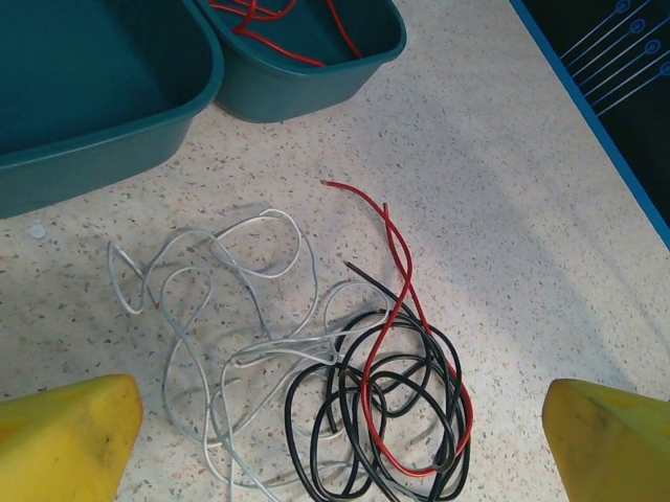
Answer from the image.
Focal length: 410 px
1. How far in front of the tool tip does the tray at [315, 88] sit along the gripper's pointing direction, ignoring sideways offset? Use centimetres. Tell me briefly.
About 21.2 centimetres along the axis.
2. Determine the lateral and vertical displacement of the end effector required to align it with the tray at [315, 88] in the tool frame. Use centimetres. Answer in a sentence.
Correction is 1.8 centimetres to the left and 4.7 centimetres up.
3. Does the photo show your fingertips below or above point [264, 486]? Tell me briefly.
In the photo, the fingertips are above point [264, 486].
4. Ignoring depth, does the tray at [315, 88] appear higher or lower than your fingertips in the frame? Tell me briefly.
In the frame, the tray at [315, 88] appears higher than the fingertips.
